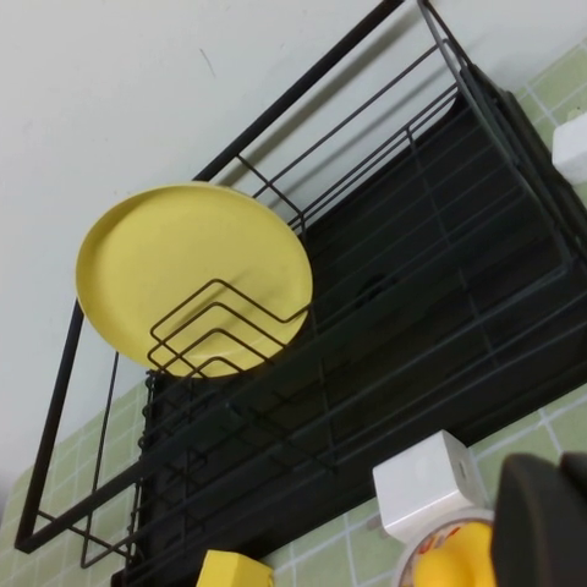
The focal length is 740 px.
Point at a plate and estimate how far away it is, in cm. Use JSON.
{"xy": [152, 257], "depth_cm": 59.9}
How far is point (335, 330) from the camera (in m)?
0.399
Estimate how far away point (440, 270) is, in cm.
37.4
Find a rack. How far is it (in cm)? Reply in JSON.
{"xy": [472, 294], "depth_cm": 49.2}
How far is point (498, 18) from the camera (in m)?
0.594
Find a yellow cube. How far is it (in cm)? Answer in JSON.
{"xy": [225, 569], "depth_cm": 48.4}
